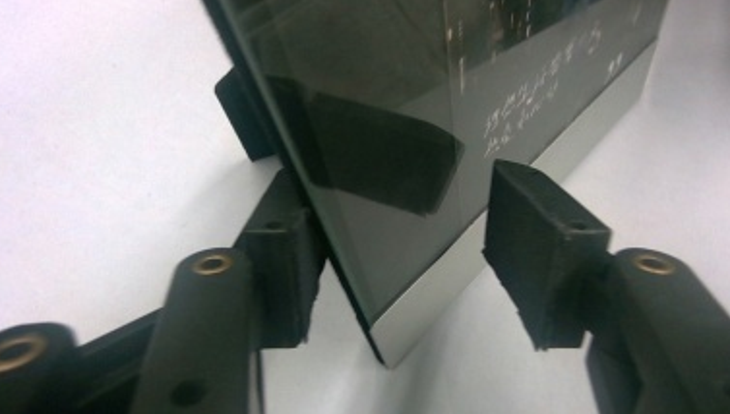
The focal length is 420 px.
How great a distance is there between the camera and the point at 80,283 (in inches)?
5.77

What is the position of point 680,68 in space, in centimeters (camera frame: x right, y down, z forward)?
(14.8, -6.5, 19.1)

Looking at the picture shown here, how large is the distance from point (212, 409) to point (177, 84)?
0.186 meters

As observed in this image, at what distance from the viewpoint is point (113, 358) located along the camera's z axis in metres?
0.064

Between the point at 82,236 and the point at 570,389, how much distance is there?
0.570ft

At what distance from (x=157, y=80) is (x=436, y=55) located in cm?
16.7

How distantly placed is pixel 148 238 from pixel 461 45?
0.424 ft

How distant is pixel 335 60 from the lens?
6.8 cm

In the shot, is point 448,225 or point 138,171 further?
point 138,171

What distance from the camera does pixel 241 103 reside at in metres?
0.151

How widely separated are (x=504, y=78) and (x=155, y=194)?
0.135 meters

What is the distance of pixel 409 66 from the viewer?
7.8cm

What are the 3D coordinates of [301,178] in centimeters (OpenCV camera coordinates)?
(-1.1, -0.5, 7.3)

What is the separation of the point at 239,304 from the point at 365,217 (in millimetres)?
31

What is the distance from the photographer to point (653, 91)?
7.25 inches

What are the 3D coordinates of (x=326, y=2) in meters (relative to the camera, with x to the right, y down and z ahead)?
(-0.006, -0.031, 0.064)

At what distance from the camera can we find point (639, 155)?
6.51 inches

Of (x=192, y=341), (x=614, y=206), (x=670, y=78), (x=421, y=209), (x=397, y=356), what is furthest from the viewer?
(x=670, y=78)

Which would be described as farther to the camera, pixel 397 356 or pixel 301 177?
pixel 397 356

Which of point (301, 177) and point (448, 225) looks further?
point (448, 225)

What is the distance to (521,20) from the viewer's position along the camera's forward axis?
0.306 feet

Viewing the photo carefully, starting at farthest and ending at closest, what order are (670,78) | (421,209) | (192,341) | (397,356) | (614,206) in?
(670,78) → (614,206) → (397,356) → (421,209) → (192,341)

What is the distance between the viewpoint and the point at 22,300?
14.4 cm
